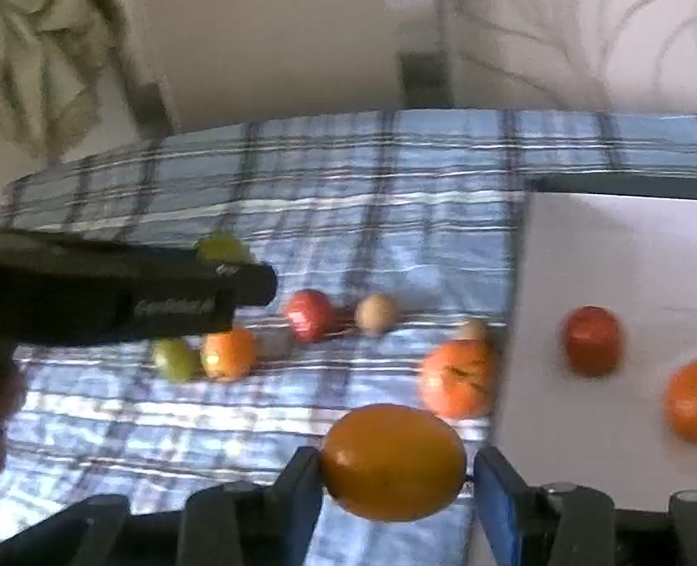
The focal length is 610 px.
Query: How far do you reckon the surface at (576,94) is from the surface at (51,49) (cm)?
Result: 59.3
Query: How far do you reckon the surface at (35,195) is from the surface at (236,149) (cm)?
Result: 25.2
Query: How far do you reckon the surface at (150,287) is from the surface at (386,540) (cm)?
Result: 15.6
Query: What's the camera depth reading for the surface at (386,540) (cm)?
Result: 24.5
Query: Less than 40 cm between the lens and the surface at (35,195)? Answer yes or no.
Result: No
